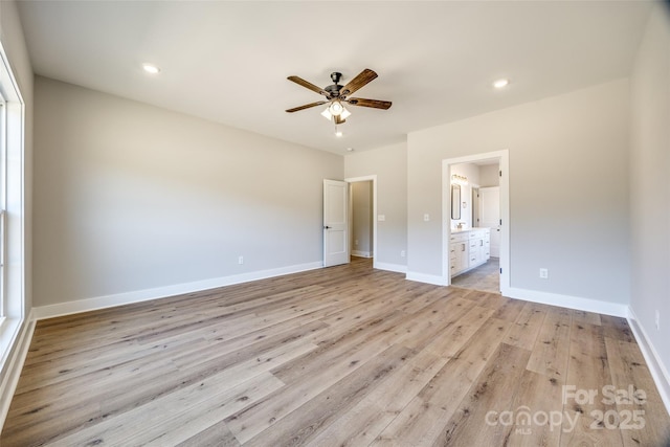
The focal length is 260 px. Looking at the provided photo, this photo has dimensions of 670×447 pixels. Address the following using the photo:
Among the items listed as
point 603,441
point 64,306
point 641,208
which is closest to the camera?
point 603,441

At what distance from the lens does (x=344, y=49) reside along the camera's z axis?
2.35 metres

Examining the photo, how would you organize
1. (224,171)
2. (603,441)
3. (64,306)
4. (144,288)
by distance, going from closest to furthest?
(603,441) → (64,306) → (144,288) → (224,171)

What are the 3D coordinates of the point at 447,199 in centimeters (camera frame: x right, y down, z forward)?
(184, -39, 424)

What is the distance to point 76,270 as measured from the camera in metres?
3.05

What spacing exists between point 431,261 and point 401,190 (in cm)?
172

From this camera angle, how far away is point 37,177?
2.84 meters

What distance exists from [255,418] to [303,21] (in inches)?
108

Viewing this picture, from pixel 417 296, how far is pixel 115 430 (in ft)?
10.9

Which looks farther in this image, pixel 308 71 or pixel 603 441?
pixel 308 71

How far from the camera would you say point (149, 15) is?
199cm

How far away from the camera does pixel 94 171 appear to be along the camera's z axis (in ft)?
10.4

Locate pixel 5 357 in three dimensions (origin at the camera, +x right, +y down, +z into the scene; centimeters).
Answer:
(-212, 86, 167)

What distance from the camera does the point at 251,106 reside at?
354cm

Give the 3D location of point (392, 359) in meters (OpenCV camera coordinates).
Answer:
(0.46, 1.09, 2.09)

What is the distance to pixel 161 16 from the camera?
6.56 feet

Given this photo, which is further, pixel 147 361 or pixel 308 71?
pixel 308 71

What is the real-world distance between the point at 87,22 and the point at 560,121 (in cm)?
490

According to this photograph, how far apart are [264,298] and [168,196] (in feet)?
6.59

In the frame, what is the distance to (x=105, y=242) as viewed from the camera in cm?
322

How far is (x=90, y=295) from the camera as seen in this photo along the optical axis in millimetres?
3139

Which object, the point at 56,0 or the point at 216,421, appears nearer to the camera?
the point at 216,421

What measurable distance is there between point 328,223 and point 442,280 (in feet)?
8.83
